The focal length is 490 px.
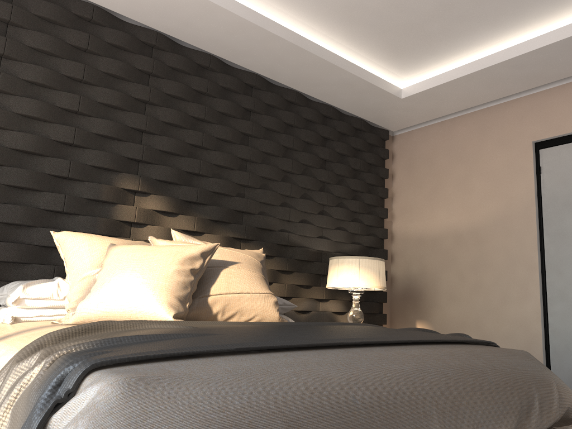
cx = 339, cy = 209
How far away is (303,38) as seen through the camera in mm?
3461

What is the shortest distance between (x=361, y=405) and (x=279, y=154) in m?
2.90

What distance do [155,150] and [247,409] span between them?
8.29ft

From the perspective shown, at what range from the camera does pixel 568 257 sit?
365 centimetres

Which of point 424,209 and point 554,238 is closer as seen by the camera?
point 554,238

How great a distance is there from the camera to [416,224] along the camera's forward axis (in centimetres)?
467

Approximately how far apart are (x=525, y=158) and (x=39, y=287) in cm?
344

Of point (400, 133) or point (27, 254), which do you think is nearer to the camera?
point (27, 254)

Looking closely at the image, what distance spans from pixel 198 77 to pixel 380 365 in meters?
2.73

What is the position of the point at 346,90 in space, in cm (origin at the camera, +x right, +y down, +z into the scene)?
(6, -99, 407)

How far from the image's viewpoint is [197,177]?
3402mm

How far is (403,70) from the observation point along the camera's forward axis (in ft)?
13.4

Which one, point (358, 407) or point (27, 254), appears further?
point (27, 254)

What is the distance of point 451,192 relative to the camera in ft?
14.6

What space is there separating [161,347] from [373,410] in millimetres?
536

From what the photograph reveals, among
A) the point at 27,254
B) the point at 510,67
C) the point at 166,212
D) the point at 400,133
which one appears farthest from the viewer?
the point at 400,133

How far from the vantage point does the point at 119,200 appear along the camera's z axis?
9.80ft

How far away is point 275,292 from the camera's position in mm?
3710

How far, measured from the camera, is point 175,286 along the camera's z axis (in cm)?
199

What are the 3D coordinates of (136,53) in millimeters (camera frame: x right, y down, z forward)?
(-1319, -1007, 3179)

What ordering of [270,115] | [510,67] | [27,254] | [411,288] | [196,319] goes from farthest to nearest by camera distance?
[411,288]
[270,115]
[510,67]
[27,254]
[196,319]

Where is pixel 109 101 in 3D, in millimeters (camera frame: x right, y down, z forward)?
(-1406, -658, 3001)

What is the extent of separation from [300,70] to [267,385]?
3047 millimetres
